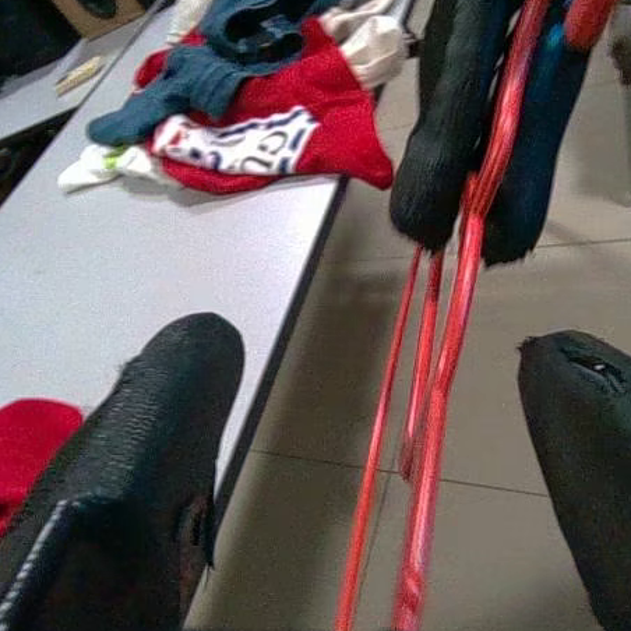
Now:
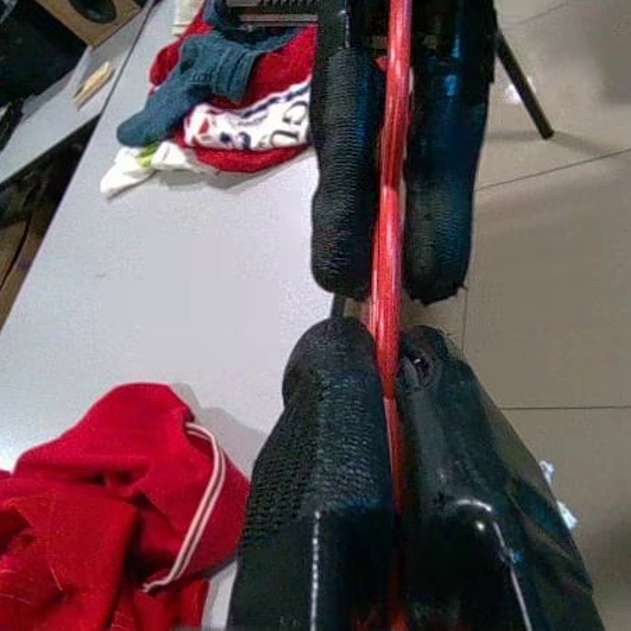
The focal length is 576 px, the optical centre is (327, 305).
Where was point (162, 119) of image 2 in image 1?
[135, 122]
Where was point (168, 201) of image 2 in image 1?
[126, 207]
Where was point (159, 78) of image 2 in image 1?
[143, 82]
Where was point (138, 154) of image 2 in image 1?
[107, 154]
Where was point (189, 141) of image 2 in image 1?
[157, 150]
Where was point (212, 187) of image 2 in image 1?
[174, 202]
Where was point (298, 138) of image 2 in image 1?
[270, 169]
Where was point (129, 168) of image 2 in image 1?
[93, 166]
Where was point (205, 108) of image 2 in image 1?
[181, 119]
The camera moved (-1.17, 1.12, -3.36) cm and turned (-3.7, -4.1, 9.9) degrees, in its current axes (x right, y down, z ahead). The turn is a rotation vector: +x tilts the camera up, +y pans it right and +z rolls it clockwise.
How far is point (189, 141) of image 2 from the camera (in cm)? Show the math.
Same point in image 1: (157, 150)
Lens distortion: small
With the camera's turn undone = (157, 150) rotated by (3.7, 4.1, -9.9) degrees = (171, 141)
Shift in x = 171 - 189 = -18 px
Pixels from centre = 171 - 327 = -156 px
Depth = (focal length * move right - pixels from centre * move ahead) / shift = (576 * (-1.17) - (-156) * (-3.36)) / (-18) = (-673.92 - 524.16) / (-18) = -1198.08 / (-18) = 66.6 cm
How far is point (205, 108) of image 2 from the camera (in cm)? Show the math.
Same point in image 1: (181, 119)
Lens distortion: small
With the camera's turn undone = (181, 119) rotated by (3.7, 4.1, -9.9) degrees = (188, 106)
Shift in x = 188 - 205 = -17 px
Pixels from centre = 188 - 327 = -139 px
Depth = (focal length * move right - pixels from centre * move ahead) / shift = (576 * (-1.17) - (-139) * (-3.36)) / (-17) = (-673.92 - 467.04) / (-17) = -1140.96 / (-17) = 67.1 cm
